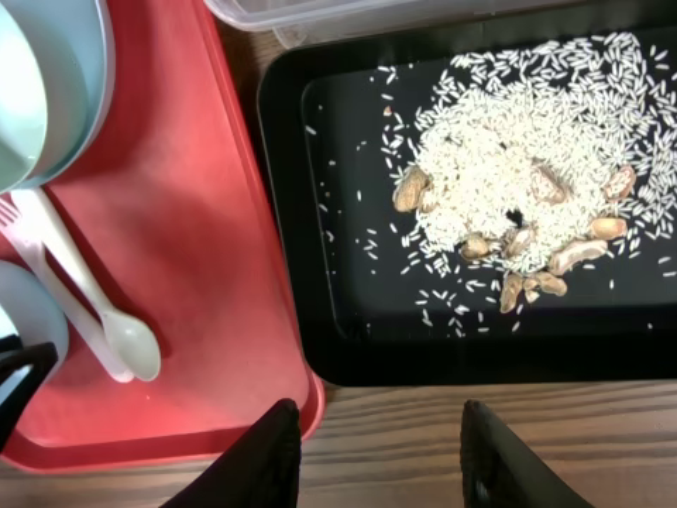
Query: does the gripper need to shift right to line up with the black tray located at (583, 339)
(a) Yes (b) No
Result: a
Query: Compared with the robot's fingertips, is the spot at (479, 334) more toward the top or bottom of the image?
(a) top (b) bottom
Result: a
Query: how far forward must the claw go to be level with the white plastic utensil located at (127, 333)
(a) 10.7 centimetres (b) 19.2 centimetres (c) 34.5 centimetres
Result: b
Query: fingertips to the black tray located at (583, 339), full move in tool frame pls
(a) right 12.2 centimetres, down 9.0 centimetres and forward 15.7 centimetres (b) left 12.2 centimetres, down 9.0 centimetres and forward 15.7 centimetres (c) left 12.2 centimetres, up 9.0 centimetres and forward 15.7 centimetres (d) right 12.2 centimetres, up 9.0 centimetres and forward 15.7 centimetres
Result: a
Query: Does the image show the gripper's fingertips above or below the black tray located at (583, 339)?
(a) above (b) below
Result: b
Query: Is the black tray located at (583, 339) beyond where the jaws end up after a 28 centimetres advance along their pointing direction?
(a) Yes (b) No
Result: b
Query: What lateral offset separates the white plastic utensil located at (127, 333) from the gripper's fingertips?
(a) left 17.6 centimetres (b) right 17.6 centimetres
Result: a
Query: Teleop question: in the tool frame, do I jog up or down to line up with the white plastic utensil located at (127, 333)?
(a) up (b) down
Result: b
